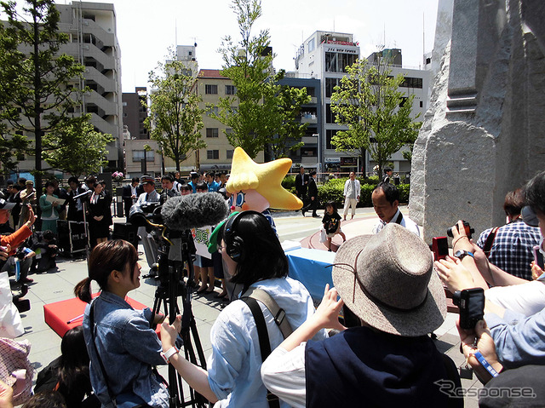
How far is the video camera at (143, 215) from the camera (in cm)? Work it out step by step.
Edge pixels: (127, 220), (161, 220)
Actual span ≈ 35.0 cm
Span in the image = 161 - 127 = 34 px
Focal length ≈ 370 px
Depth = focal length · actual span / span in the image = 370 · 35.0 / 34 = 380.9 cm
